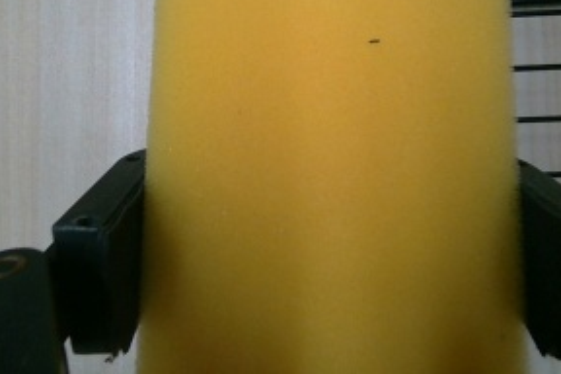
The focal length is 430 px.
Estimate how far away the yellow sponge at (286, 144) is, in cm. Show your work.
Actual span ≈ 6.6 cm
Opposite edges: (149, 144), (513, 144)
Span in the image = 513 − 149 = 364 px
Depth = focal length × actual span / span in the image = 430 × 6.6 / 364 = 7.8 cm
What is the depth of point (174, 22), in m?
0.077
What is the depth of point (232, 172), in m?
0.075
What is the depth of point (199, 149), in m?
0.075
